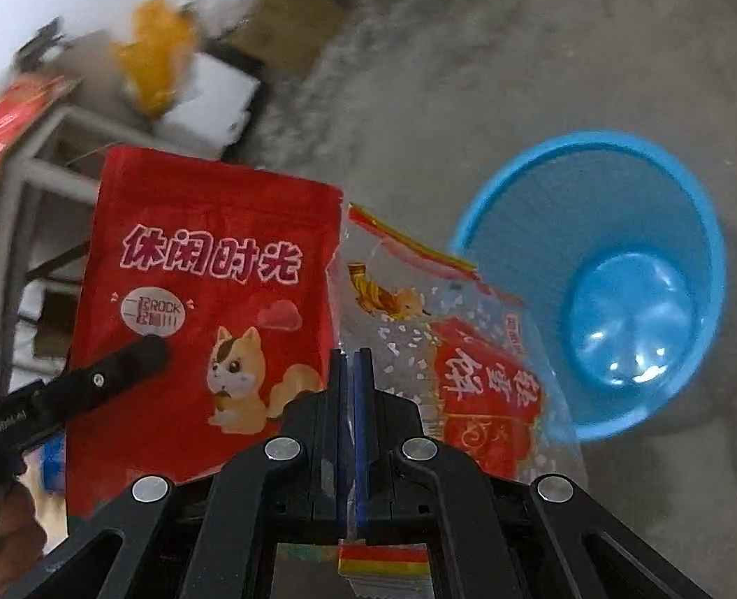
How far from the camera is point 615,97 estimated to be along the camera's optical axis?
0.519 metres

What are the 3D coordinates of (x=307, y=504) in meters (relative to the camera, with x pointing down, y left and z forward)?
(0.038, 0.011, 0.073)

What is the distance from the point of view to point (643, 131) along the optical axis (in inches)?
19.03

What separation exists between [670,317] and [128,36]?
209.7cm

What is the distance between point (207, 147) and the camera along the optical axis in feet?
4.626

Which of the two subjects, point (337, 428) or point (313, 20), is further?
point (313, 20)

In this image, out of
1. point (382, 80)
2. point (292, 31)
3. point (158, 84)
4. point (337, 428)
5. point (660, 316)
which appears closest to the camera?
point (337, 428)

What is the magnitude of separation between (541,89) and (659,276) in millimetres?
408

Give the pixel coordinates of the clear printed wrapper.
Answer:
(456,359)

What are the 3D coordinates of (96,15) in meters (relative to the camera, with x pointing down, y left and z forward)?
(-1.215, 1.195, 1.295)

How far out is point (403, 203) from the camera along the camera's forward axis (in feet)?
2.671

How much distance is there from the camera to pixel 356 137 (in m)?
0.977

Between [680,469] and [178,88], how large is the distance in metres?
1.763

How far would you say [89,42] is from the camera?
1343 mm

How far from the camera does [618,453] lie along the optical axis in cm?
44.1

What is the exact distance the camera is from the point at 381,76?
37.77 inches

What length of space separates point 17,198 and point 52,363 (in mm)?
1301

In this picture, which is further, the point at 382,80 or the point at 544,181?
the point at 382,80
